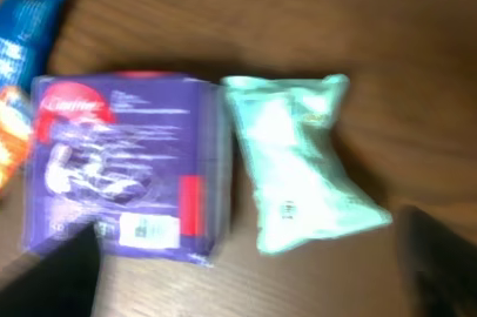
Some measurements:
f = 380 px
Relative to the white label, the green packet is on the right in the image.
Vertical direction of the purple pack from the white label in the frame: up
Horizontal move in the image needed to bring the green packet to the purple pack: left.
